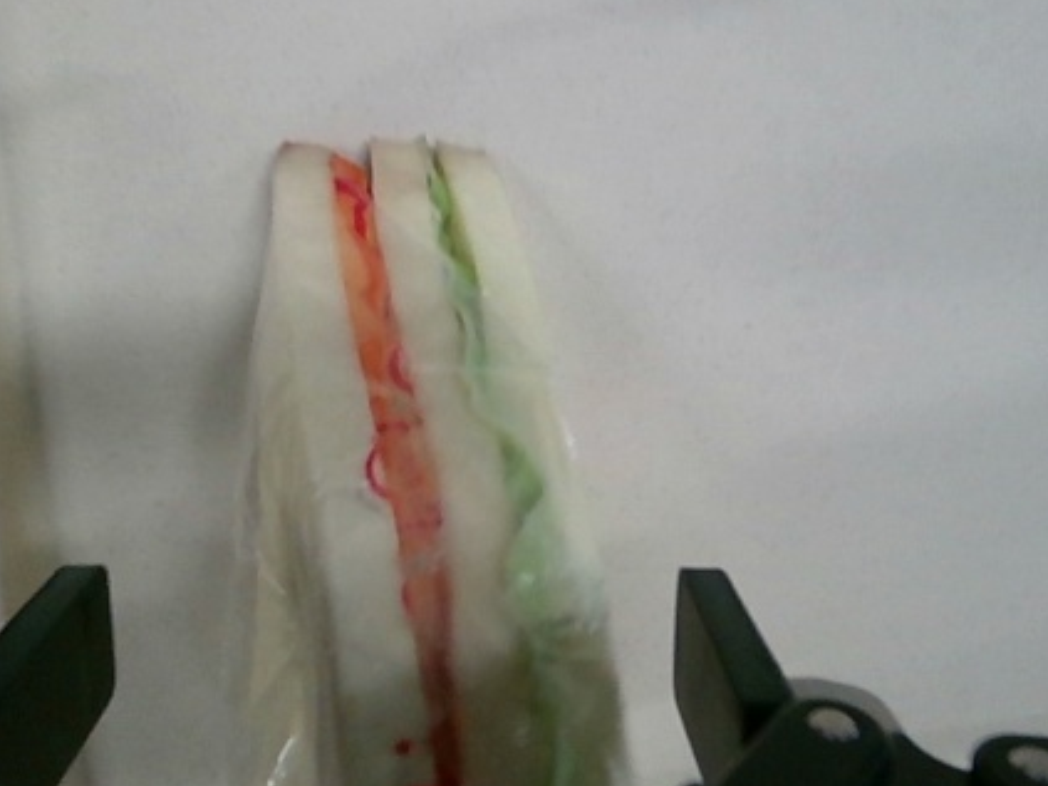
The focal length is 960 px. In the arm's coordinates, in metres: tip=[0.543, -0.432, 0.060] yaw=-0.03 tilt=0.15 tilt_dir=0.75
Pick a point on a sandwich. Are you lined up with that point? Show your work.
Sandwich: pixel (414, 512)
Where the gripper would land: (401, 583)
Error right in the image ≈ 0.003 m
Error up in the image ≈ 0.015 m
Image right, in the arm's axes = (cos(yaw), sin(yaw)) = (cos(-0.03), sin(-0.03)) = (1.000, -0.030)
Image up, in the arm's axes = (-sin(yaw), cos(yaw)) = (0.030, 1.000)
Move = error right × image right + error up × image up = 0.003 × (1.000, -0.030) + 0.015 × (0.030, 1.000) = (0.003, 0.015) m
Goal = tip + move = (0.543, -0.432) + (0.003, 0.015) = (0.546, -0.417) m
Distance to move = √(0.003² + 0.015²) = 0.015 m
Lined up (within 0.02 m)? 0.015 < 0.02, so yes
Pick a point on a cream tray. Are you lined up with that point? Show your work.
Cream tray: pixel (863, 38)
Where the gripper would land: (401, 583)
Error right in the image ≈ 0.113 m
Error up in the image ≈ 0.103 m
Image right, in the arm's axes = (cos(yaw), sin(yaw)) = (cos(-0.03), sin(-0.03)) = (1.000, -0.030)
Image up, in the arm's axes = (-sin(yaw), cos(yaw)) = (0.030, 1.000)
Move = error right × image right + error up × image up = 0.113 × (1.000, -0.030) + 0.103 × (0.030, 1.000) = (0.116, 0.100) m
Goal = tip + move = (0.543, -0.432) + (0.116, 0.100) = (0.659, -0.332) m
Distance to move = √(0.116² + 0.100²) = 0.153 m
Lined up (within 0.02 m)? 0.153 ≥ 0.02, so no
